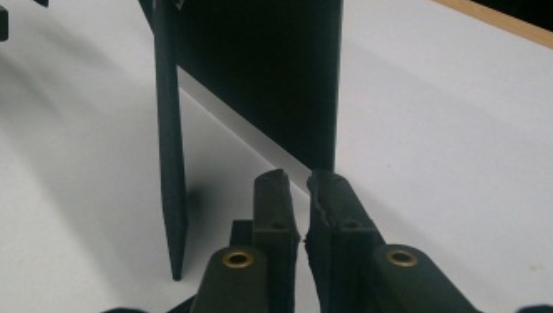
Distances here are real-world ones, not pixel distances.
- I want to know how far the spot at pixel x=453, y=255 is from the spot at pixel x=404, y=231.
- 2.7 cm.
- whats closer to the camera the spot at pixel x=404, y=231 or the spot at pixel x=153, y=62
- The spot at pixel x=404, y=231.
- I want to know how far the spot at pixel x=81, y=129 is from the camera.
- 23.5 cm.
- Is the spot at pixel x=453, y=255 at less than 10 cm from the camera?
- No.
- Tell me the distance from the viewpoint to the spot at pixel x=347, y=241.
- 7.4 cm.
